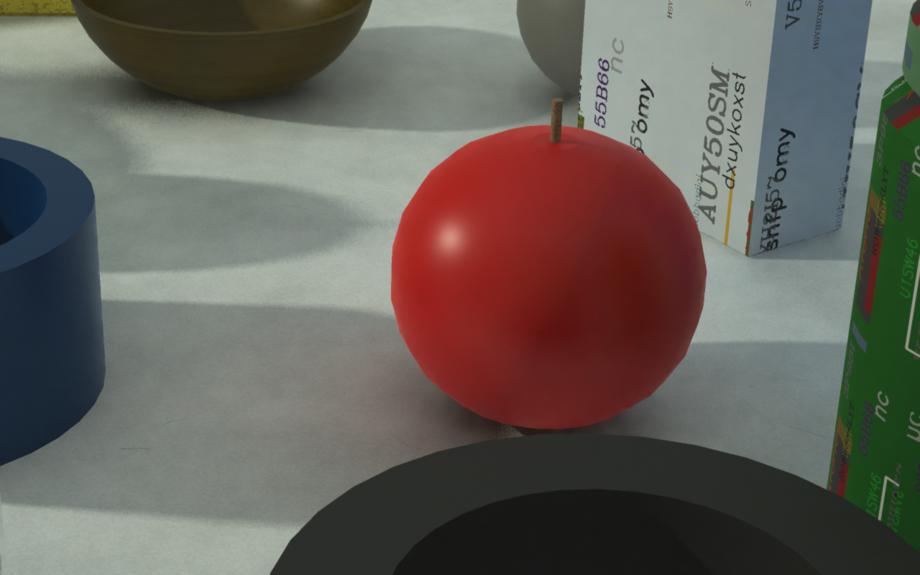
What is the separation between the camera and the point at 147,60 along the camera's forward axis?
23.89 inches

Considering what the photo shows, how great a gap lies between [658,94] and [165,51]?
0.546ft

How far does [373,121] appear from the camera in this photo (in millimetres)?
623

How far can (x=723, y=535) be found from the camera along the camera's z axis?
12.76 inches

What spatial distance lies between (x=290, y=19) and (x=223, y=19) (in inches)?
1.01

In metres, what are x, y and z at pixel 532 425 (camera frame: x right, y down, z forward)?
(0.017, 0.032, 0.425)

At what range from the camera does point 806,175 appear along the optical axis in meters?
0.533

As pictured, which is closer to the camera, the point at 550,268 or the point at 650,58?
the point at 550,268

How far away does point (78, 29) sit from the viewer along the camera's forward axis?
2.303 ft

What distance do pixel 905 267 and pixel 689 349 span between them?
144 millimetres

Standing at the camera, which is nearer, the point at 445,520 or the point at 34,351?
the point at 445,520

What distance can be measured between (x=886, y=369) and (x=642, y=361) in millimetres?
75

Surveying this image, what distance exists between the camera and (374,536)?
31.2 centimetres

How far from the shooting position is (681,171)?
54.8 centimetres

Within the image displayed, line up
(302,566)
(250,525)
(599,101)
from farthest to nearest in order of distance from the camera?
(599,101) → (250,525) → (302,566)

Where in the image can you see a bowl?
[222, 53]

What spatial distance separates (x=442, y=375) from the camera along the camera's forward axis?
1.383 ft

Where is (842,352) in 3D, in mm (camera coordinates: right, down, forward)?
(101, 17, 481)
